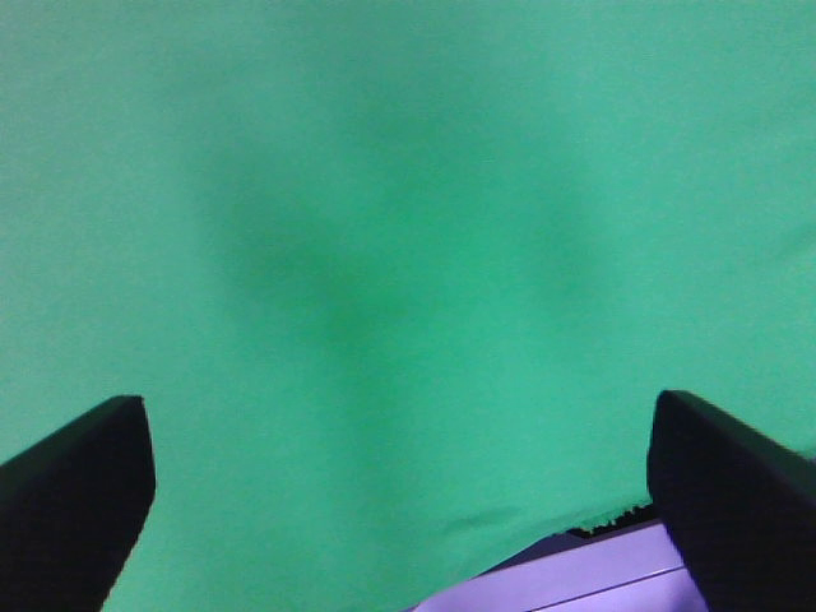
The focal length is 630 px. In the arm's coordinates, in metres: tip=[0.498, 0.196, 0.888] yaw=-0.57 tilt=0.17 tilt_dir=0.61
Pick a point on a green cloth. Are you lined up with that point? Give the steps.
Green cloth: at (398, 254)
Spot straight below the gripper: (376, 283)
Gap right in the image ≈ 0.009 m
Gap up in the image ≈ 0.013 m
Image right, in the arm's axes = (cos(yaw), sin(yaw)) = (cos(-0.57), sin(-0.57)) = (0.842, -0.540)
Image up, in the arm's axes = (-sin(yaw), cos(yaw)) = (0.540, 0.842)
Move = gap right × image right + gap up × image up = 0.009 × (0.842, -0.540) + 0.013 × (0.540, 0.842) = (0.015, 0.006) m
New position = tip + move = (0.498, 0.196) + (0.015, 0.006) = (0.513, 0.202) m
Distance to move = √(0.015² + 0.006²) = 0.016 m
Lined up (within 0.02 m)? 0.016 < 0.02, so yes
